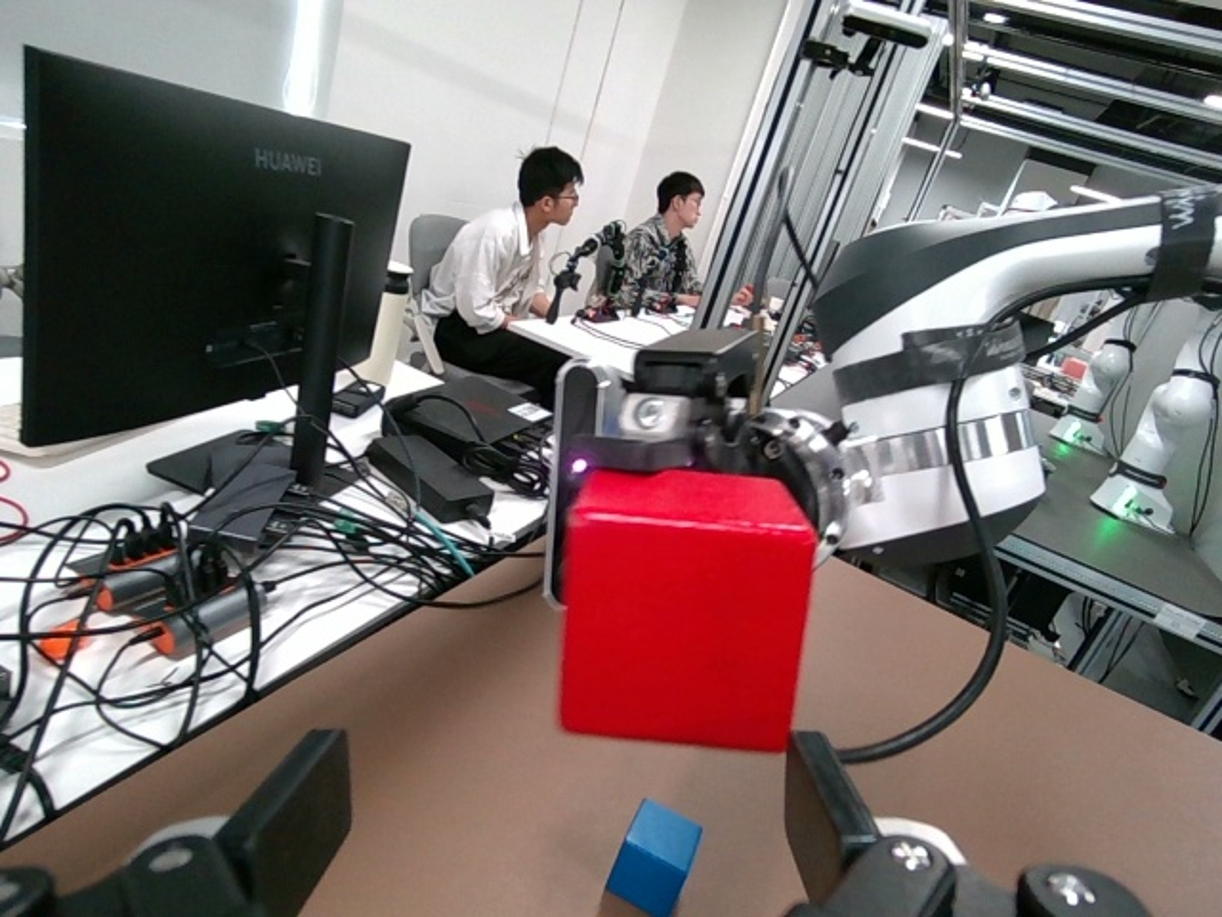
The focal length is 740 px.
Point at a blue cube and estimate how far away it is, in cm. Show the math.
Position in the image: (655, 858)
Opposite edges: (623, 845), (687, 874)
Span in the image = √((687 - 623)² + (874 - 845)²) = 70 px
True span ≈ 4.8 cm
Distance = focal length · true span / span in the image = 740 · 4.8 / 70 = 50.7 cm
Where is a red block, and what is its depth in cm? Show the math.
Position in the image: (690, 564)
Opposite edges: (566, 595), (804, 618)
Span in the image = √((804 - 566)² + (618 - 595)²) = 239 px
True span ≈ 6.3 cm
Distance = focal length · true span / span in the image = 740 · 6.3 / 239 = 19.5 cm
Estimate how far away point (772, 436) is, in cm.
31.7
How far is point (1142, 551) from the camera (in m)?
1.975
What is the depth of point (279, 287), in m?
0.877
